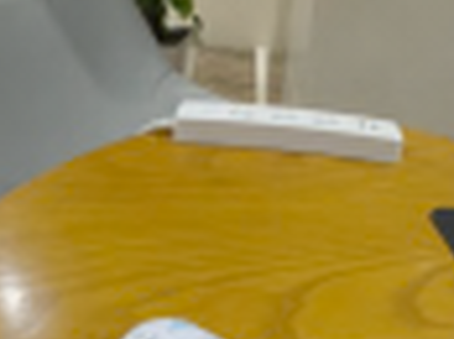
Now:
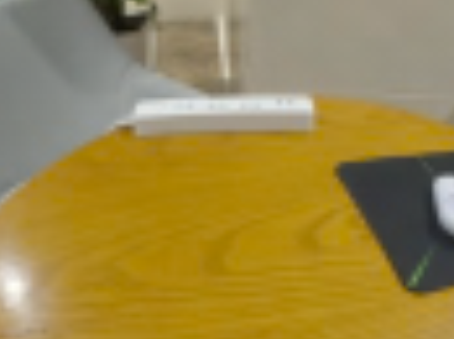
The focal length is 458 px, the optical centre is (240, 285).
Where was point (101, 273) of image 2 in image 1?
[112, 319]
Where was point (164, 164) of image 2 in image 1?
[210, 179]
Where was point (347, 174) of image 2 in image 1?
[442, 222]
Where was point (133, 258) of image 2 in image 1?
[160, 301]
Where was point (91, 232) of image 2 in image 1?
[104, 256]
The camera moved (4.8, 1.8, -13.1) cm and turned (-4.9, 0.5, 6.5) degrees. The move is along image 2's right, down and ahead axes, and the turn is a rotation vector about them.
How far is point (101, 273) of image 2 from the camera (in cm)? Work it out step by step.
Same point in image 1: (112, 319)
Lens distortion: too large to triangulate
Estimated depth: about 42.5 cm
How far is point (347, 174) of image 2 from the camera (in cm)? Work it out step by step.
Same point in image 1: (442, 222)
Lens distortion: too large to triangulate
Estimated depth: about 50.9 cm
